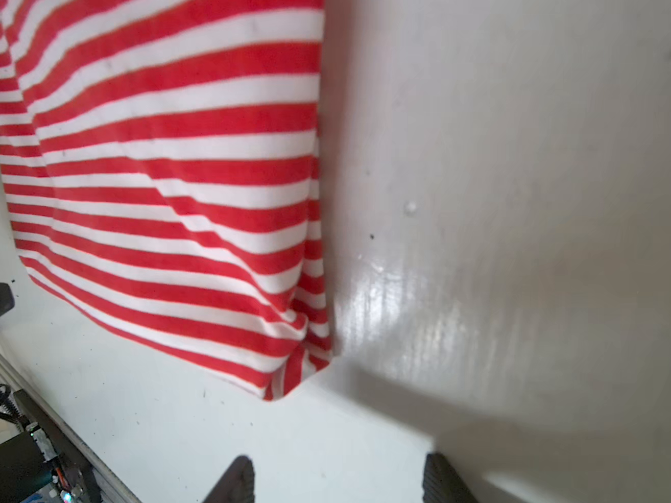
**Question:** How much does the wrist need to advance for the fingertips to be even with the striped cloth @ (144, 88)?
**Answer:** around 1.4 inches

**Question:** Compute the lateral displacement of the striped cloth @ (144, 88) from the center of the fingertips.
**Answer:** left 1.8 inches

